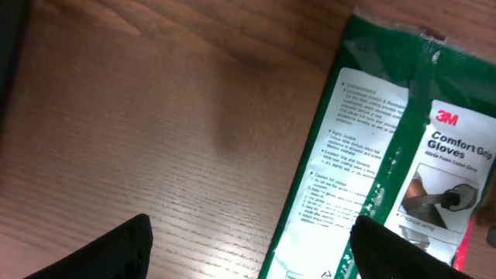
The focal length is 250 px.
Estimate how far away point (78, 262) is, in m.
0.060
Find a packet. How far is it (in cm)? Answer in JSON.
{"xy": [397, 167], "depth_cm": 17.9}
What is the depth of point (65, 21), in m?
0.183
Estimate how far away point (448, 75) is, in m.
0.175
